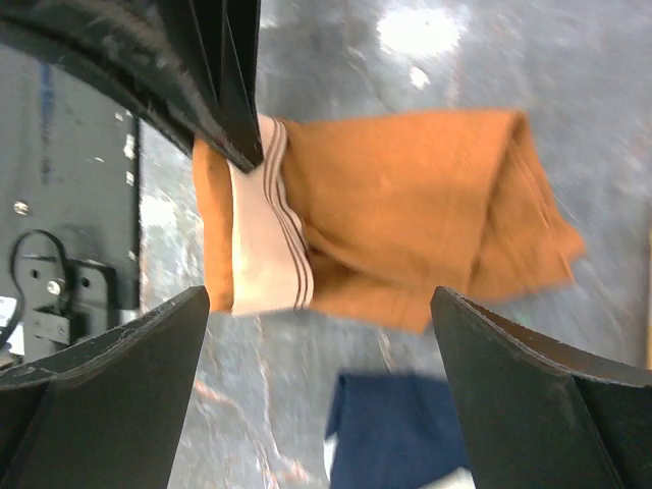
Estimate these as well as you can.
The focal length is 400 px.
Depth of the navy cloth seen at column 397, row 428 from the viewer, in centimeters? It's about 19.0 centimeters away.
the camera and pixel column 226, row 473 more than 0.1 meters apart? yes
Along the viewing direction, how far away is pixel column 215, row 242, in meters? Roughly 0.159 meters.
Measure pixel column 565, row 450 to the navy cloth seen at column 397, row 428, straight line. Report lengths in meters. Approximately 0.132 meters.
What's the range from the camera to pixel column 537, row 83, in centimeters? Estimated at 16.9 centimeters.
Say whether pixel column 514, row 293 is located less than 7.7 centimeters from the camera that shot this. no
